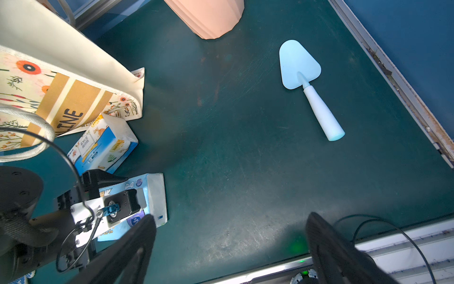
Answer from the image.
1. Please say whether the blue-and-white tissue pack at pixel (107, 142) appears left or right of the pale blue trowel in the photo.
left
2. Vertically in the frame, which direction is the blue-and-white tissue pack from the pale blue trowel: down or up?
down
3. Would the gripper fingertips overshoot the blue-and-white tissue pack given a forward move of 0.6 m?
Yep
